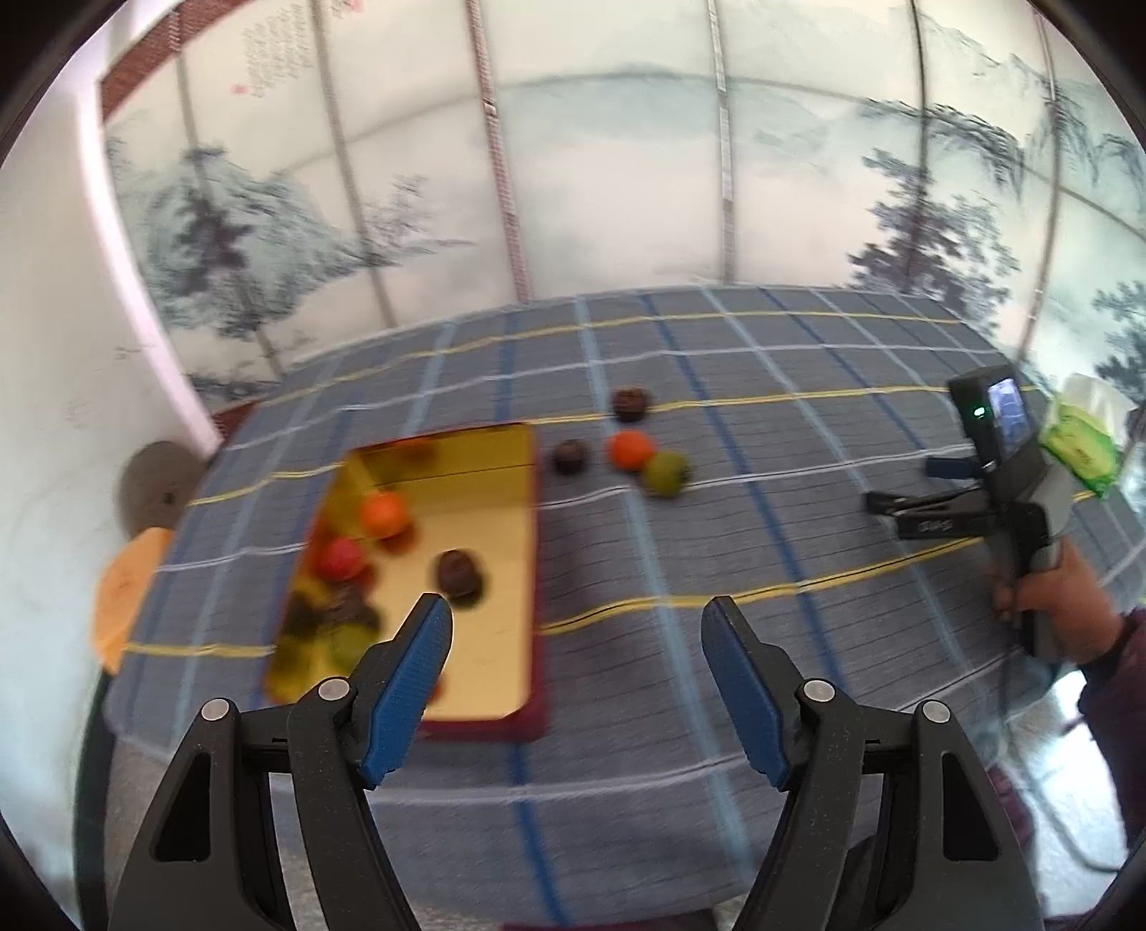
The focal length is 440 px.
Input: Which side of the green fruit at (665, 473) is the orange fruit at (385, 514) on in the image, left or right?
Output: Left.
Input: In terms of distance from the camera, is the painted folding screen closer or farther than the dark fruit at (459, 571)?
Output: Farther.
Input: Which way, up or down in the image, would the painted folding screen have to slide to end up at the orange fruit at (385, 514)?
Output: Down.
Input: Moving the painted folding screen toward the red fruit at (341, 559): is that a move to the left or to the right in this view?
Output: Left.
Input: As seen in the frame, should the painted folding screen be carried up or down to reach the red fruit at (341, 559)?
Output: Down.
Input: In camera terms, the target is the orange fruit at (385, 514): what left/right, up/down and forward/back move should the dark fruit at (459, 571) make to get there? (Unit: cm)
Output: 7.2 cm to the left; 3.6 cm up; 3.7 cm forward.
